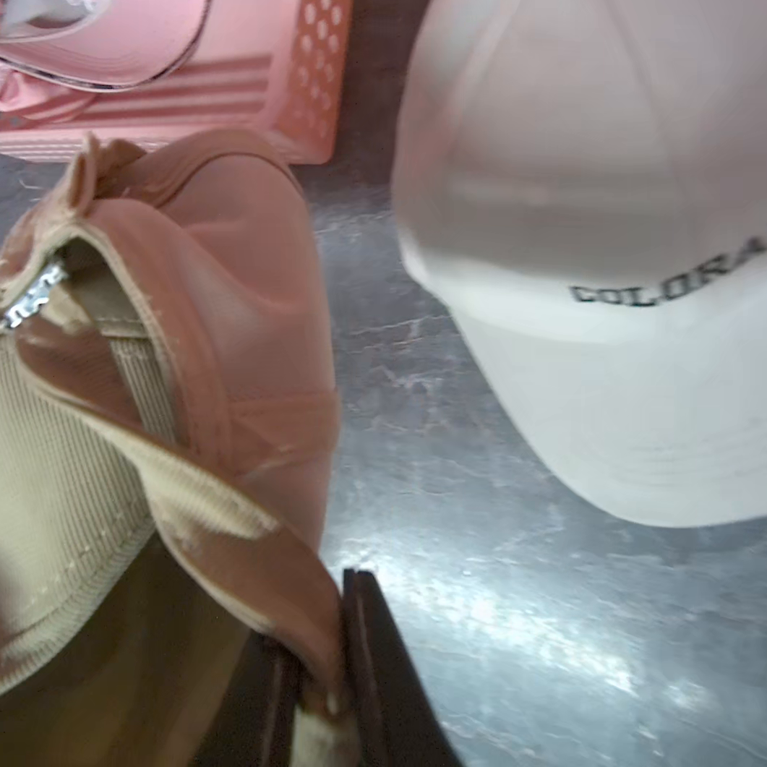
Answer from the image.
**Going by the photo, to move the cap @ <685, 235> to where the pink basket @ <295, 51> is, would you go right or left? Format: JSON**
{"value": "left"}

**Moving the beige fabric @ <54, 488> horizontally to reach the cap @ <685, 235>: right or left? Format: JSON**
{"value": "right"}

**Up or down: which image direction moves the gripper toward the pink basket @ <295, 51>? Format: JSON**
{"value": "up"}

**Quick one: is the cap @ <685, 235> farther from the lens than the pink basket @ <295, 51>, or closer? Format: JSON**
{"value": "closer"}

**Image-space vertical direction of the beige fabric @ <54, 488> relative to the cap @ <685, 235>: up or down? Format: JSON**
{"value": "down"}

